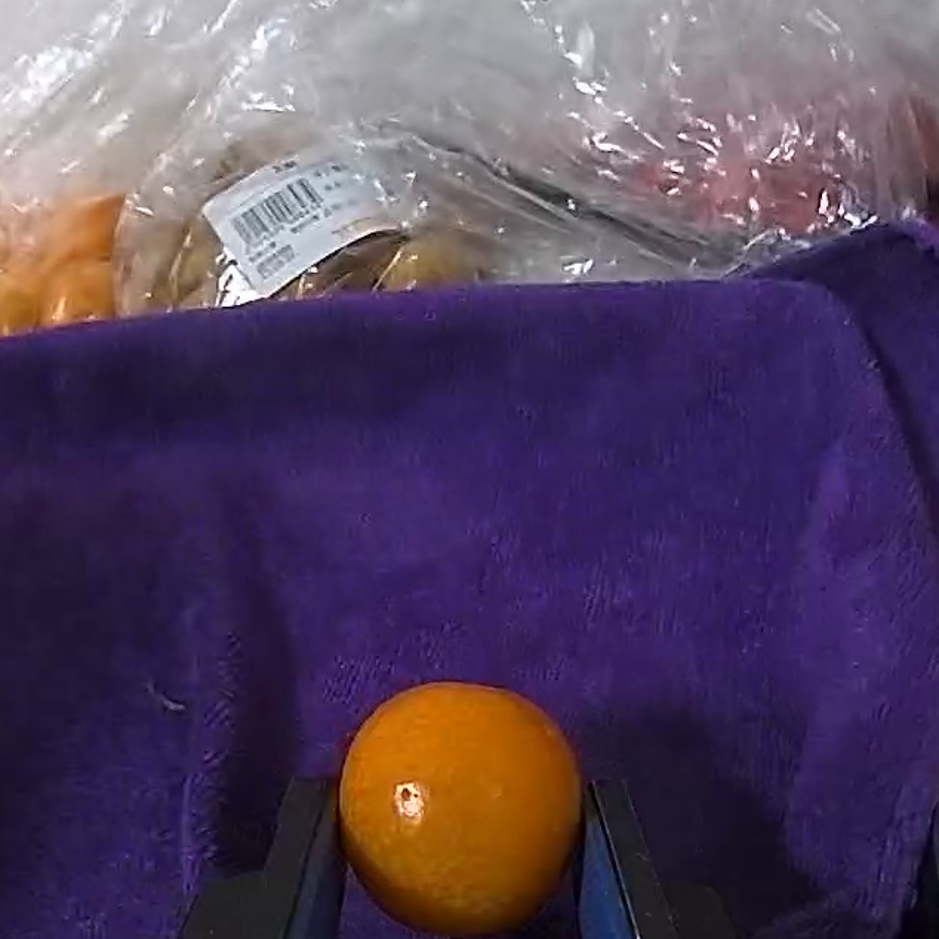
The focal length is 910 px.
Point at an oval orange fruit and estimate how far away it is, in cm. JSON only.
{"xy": [461, 785], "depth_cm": 10.4}
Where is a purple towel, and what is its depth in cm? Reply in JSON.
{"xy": [83, 585], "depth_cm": 19.4}
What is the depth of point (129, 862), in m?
0.14
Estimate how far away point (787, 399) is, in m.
0.16
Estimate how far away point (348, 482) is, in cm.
19.7
